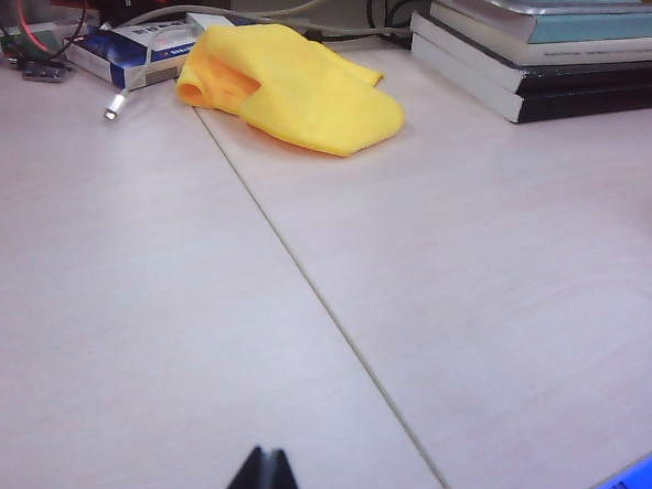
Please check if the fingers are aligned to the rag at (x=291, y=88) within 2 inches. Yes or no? Yes
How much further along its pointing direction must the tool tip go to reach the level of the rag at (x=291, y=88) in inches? 15.6 inches
